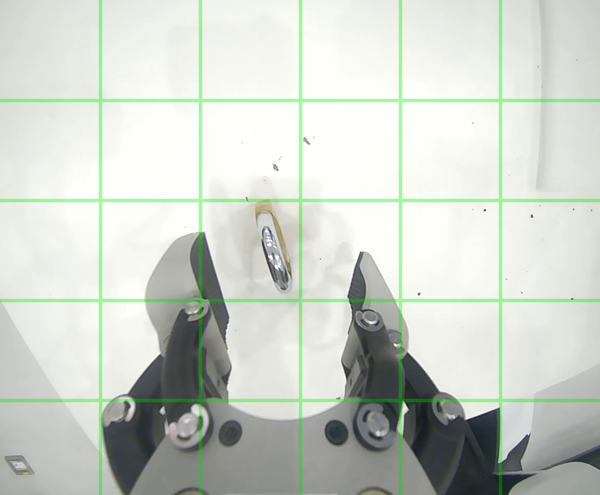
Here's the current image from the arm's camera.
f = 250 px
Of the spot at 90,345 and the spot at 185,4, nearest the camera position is the spot at 185,4.
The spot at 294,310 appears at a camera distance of 174 millimetres.
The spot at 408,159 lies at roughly 158 millimetres from the camera.
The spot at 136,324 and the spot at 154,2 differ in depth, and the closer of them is the spot at 154,2.
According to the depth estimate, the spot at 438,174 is 162 millimetres from the camera.
